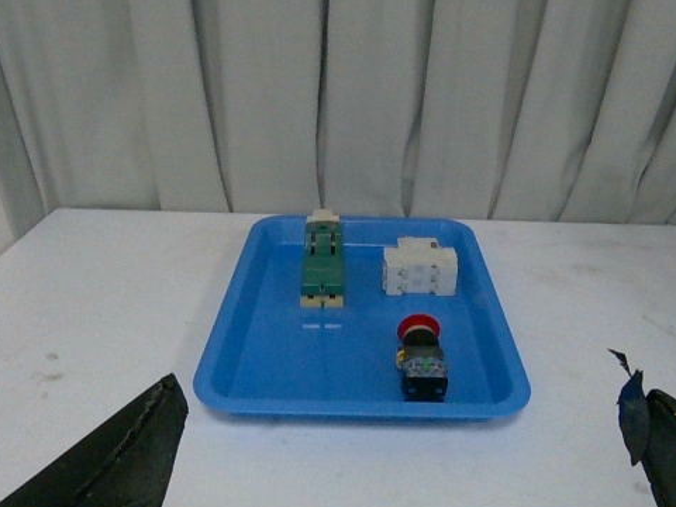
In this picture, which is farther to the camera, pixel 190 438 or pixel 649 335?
pixel 649 335

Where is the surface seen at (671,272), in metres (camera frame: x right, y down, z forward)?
(0.394, 0.022, 0.650)

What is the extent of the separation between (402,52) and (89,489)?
621 mm

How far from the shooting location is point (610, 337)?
54.0 cm

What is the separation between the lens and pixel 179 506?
378mm

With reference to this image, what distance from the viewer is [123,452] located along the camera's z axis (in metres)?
0.08

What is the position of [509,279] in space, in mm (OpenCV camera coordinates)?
(195, 30, 635)

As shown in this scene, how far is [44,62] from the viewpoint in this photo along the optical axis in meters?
0.66

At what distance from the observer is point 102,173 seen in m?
0.74

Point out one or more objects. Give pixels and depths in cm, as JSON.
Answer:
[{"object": "tray", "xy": [255, 371], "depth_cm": 49.4}]

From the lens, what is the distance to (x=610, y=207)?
0.74 m

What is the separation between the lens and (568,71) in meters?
0.64

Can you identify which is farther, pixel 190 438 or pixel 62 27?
pixel 62 27

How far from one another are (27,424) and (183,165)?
14.80 inches

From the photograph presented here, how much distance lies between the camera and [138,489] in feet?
0.27

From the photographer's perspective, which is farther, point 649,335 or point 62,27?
point 62,27

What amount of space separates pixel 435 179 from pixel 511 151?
10.0 cm

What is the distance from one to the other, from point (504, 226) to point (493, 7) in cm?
28.0
